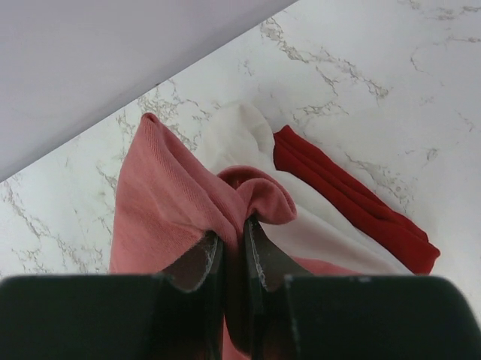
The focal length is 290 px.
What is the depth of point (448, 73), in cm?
26.6
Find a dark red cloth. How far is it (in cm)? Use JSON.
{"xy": [297, 157], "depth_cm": 29.7}
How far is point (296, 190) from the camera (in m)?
0.28
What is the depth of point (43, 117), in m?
0.33
